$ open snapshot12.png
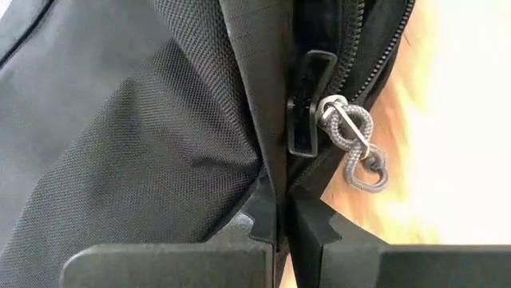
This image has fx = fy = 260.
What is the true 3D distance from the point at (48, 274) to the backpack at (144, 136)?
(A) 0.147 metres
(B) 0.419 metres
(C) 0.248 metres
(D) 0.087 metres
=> D
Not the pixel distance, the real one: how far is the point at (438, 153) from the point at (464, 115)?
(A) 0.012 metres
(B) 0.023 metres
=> B
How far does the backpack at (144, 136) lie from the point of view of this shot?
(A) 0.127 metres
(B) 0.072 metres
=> A
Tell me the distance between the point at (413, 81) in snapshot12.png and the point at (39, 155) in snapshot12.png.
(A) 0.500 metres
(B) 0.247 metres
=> B
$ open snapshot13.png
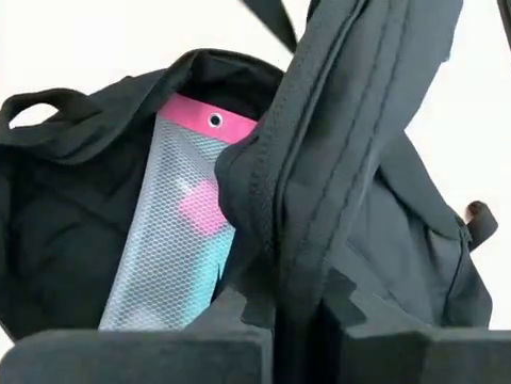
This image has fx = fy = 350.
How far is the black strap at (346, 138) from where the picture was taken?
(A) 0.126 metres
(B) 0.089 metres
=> B
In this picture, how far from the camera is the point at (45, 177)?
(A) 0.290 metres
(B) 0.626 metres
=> A
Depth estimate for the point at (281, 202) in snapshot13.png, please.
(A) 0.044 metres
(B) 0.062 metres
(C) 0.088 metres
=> C
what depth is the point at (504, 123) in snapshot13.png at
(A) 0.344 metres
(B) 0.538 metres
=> B
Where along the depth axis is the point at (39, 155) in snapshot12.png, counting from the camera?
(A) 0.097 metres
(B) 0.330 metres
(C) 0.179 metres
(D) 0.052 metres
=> C
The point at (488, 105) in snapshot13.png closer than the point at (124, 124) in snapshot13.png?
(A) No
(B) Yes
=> A
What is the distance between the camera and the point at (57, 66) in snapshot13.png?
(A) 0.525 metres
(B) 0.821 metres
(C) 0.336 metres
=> C
